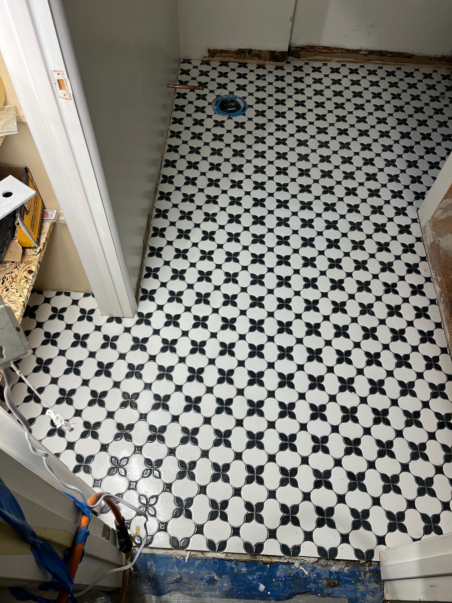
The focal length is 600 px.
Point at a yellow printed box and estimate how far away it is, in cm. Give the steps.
Position in the image: (30, 217)
Edges: (28, 168), (28, 246)
Apparent span = 246 - 168 = 78 px
Physical span ~ 23.7 cm
Distance = focal length * physical span / apparent span = 600 * 23.7 / 78 = 182.3 cm
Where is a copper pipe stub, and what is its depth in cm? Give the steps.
Position in the image: (185, 87)
Edges: (166, 85), (203, 88)
Apparent span = sqrt((203 - 166)**2 + (88 - 85)**2) = 37 px
Physical span ~ 16.8 cm
Distance = focal length * physical span / apparent span = 600 * 16.8 / 37 = 272.4 cm
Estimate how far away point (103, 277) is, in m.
1.98
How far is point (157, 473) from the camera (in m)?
1.89
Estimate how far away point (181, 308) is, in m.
2.19
